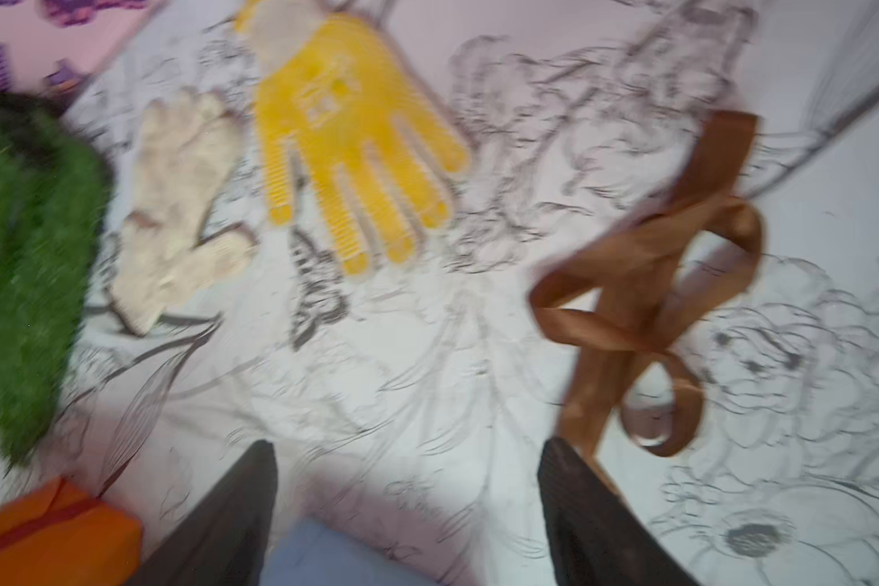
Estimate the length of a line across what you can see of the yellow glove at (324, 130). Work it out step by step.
Actual span ~ 13.3 cm
Opposite edges: (264, 178), (402, 69)
Span in pixels = sqrt((402 - 264)**2 + (178 - 69)**2) = 176 px
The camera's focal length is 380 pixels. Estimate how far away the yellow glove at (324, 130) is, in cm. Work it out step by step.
Distance from the camera = focal length * actual span / span in pixels = 380 * 13.3 / 176 = 28.7 cm
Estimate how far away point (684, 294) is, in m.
0.20
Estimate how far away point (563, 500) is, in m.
0.08
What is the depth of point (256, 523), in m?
0.09
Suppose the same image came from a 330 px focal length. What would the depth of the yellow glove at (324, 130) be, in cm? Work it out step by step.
Distance from the camera = focal length * actual span / span in pixels = 330 * 13.3 / 176 = 24.9 cm
